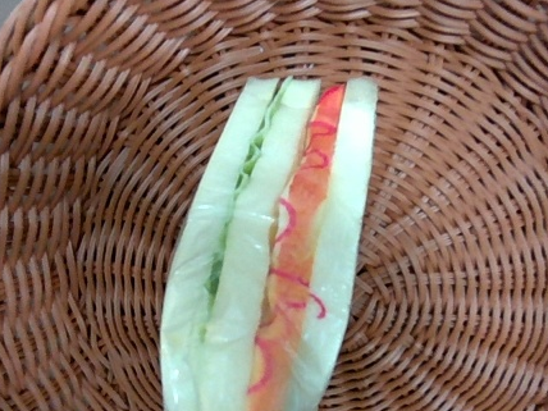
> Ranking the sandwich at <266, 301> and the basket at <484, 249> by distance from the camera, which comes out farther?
basket
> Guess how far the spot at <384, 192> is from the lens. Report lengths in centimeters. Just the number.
20.8
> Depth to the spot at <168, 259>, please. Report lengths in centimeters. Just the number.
21.8
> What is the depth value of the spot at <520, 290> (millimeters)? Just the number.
204
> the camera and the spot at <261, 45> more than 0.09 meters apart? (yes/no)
Yes.
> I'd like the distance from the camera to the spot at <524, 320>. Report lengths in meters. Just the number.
0.207
